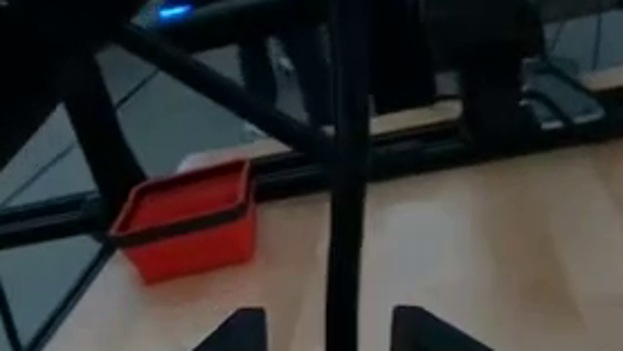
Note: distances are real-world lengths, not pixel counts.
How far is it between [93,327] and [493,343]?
296 millimetres

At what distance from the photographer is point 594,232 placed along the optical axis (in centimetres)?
49.8

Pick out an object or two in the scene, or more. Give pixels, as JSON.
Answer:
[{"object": "cord", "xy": [340, 147]}]

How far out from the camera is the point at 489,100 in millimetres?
646

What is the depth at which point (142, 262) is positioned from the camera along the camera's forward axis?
0.580m

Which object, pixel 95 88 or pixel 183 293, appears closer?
pixel 183 293

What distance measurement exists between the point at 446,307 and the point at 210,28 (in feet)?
2.299

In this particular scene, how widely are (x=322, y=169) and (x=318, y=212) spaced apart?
0.058 metres

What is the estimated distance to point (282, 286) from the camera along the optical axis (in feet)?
1.746

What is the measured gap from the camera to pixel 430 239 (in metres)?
0.544

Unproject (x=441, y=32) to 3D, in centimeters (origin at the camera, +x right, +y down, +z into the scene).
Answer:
(10.3, -11.4, 60.4)

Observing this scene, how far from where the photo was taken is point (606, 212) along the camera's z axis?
519 mm

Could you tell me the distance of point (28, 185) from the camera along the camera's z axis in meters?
3.486

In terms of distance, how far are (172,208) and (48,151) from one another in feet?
11.042

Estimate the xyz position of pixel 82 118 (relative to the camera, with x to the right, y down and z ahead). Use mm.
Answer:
(-215, -53, 678)

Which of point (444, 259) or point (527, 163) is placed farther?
point (527, 163)

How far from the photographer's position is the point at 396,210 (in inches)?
23.68

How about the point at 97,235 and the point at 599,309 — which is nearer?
the point at 599,309
